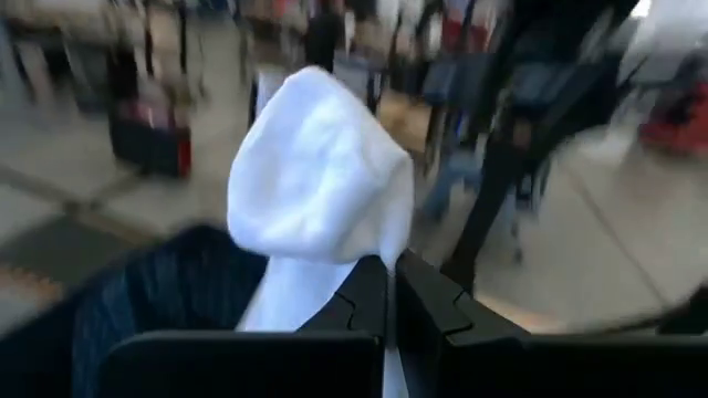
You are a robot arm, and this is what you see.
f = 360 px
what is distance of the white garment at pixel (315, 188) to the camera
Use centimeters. 9.8 cm
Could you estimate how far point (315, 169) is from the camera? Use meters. 0.099 m
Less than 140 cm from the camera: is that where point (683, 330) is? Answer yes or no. yes
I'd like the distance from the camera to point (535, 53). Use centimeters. 24.7 cm
